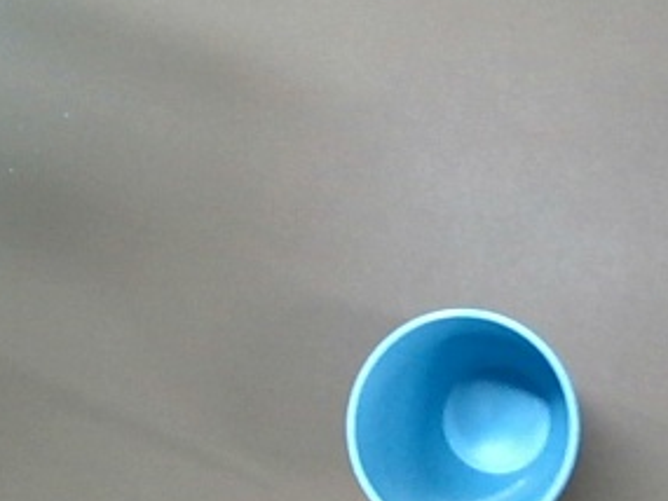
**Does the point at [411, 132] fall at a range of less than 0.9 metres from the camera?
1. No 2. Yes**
2.

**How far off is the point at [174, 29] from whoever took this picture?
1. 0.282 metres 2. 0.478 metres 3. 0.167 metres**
2.

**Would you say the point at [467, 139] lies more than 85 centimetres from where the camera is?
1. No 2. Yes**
1.

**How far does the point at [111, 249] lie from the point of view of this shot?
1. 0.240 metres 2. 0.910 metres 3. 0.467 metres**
3.

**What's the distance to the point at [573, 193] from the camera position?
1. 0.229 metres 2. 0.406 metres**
2.

